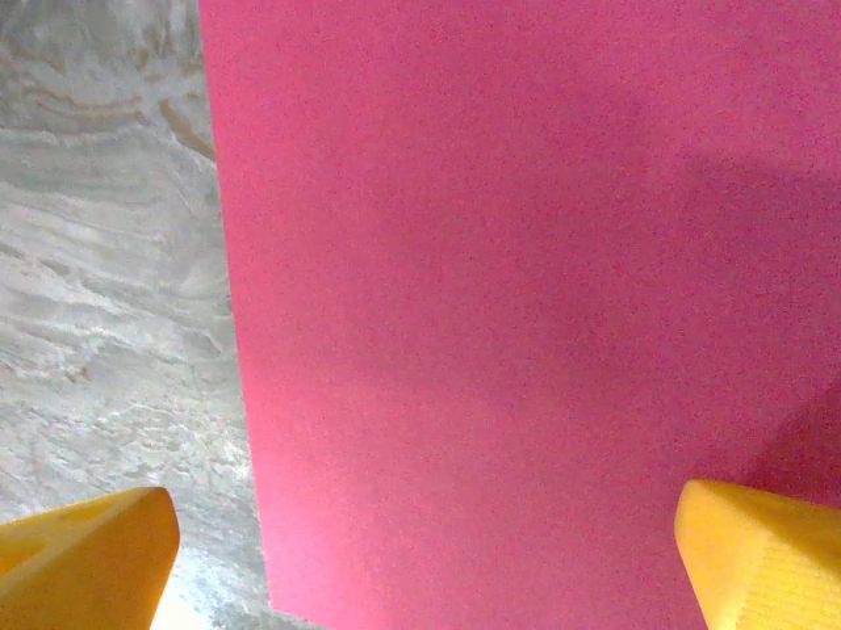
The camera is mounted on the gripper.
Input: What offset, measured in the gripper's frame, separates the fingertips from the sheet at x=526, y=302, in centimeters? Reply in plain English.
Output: It's 1.9 cm to the right, 3.2 cm up and 2.1 cm forward.
